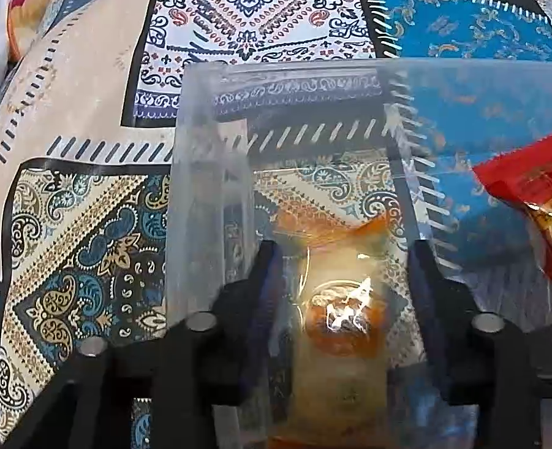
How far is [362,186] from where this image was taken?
0.632 ft

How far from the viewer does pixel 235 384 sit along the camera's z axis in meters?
0.071

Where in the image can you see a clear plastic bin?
(200, 189)

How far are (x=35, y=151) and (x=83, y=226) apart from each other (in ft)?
0.209

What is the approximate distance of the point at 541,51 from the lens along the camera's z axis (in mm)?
256

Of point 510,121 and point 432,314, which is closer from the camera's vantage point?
point 432,314

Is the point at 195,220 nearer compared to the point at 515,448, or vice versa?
the point at 515,448

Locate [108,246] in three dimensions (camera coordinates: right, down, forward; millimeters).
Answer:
(-94, 16, 197)

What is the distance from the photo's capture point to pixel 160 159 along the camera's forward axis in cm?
21.8

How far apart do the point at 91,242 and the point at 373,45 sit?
0.218 m

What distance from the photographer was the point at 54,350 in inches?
6.86

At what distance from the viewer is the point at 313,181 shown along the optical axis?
0.645 ft

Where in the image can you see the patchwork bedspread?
(59, 250)

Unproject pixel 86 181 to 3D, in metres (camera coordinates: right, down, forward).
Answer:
(-0.118, -0.021, 0.211)

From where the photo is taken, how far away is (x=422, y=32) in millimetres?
242

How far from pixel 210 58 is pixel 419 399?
24.1 centimetres

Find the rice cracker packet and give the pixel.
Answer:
(340, 336)

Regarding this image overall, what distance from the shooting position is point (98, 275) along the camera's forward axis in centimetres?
19.0

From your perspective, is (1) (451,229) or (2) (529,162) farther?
(1) (451,229)

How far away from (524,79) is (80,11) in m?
0.377
